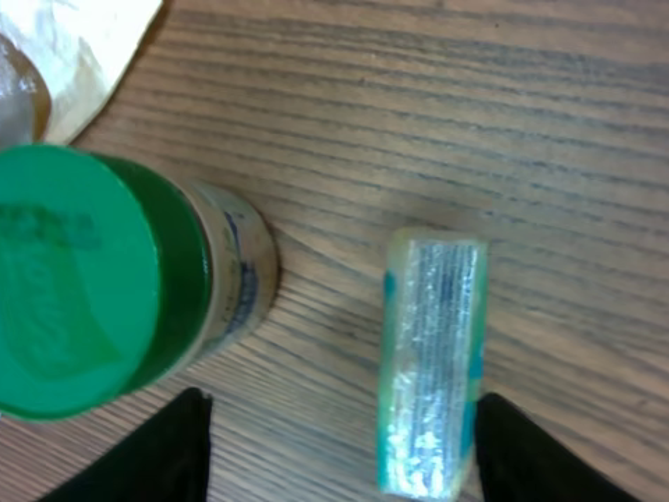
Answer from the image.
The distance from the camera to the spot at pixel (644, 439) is 6.2 inches.
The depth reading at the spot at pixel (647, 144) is 6.2 inches.
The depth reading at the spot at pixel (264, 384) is 7.3 inches.
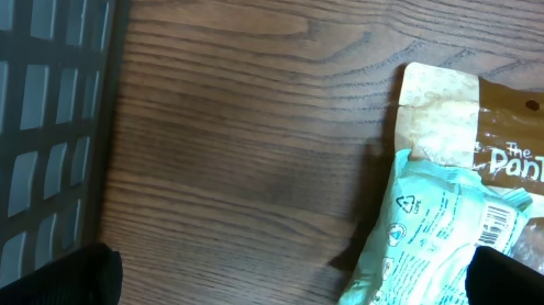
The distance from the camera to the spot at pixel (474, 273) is 3.5 inches.
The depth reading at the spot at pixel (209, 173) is 9.6 inches.
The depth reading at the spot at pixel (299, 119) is 9.1 inches.
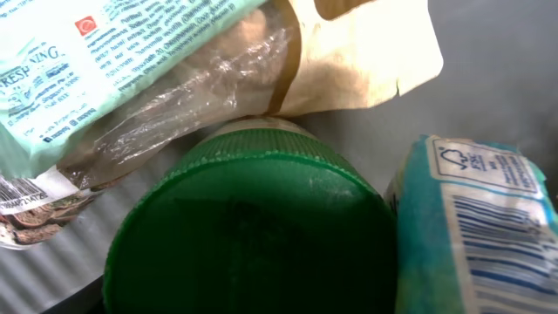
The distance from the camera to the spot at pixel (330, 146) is 5.6 inches.
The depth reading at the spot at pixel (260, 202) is 2.6 inches.
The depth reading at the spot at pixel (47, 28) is 3.1 inches.
